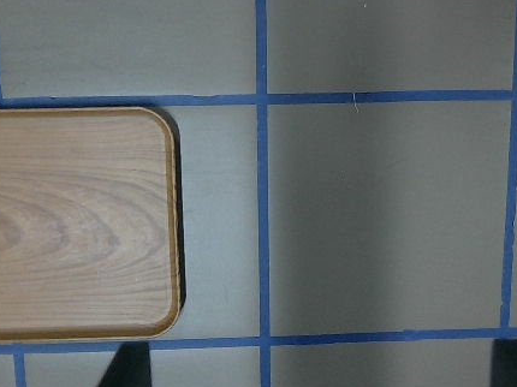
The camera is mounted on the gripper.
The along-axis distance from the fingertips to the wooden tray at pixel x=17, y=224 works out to 363 millimeters.
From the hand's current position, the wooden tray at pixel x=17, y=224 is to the left.
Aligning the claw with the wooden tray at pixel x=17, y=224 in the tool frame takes 255 millimeters to the left and 48 millimeters down.
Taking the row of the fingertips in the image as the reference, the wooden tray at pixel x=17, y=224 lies above it.
